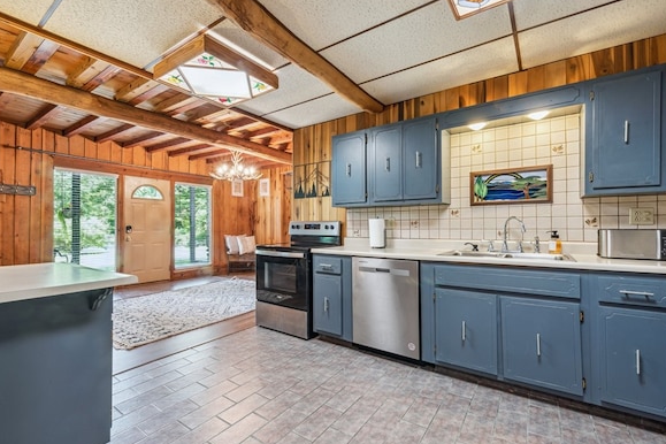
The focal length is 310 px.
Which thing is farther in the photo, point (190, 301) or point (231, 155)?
point (231, 155)

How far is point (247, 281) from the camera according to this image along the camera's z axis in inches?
250

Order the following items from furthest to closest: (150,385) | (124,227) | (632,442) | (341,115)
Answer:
(124,227)
(341,115)
(150,385)
(632,442)

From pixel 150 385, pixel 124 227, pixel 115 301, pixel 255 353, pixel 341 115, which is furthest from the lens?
pixel 124 227

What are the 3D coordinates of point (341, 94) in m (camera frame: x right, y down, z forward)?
(0.07, -1.11, 2.75)

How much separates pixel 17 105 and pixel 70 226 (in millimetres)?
2118

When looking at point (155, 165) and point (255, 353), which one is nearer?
point (255, 353)

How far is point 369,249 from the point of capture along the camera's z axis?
3.20 meters

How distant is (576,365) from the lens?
190 cm

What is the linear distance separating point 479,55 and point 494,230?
4.60 ft

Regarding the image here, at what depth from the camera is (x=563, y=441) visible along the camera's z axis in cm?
164

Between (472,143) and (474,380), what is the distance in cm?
198

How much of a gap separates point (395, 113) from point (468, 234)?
145 centimetres

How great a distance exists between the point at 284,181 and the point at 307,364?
589 centimetres

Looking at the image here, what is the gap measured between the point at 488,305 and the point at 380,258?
34.6 inches

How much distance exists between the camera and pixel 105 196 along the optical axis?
5810 mm

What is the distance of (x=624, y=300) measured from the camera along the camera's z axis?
1784mm

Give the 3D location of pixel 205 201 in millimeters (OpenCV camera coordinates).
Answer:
(-3037, -473, 7419)

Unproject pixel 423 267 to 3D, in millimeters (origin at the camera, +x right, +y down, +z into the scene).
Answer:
(714, 359, 2449)

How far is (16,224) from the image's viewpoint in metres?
4.75

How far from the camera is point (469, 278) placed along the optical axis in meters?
2.24

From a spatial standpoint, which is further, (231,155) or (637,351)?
(231,155)

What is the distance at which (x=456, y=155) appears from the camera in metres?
2.94
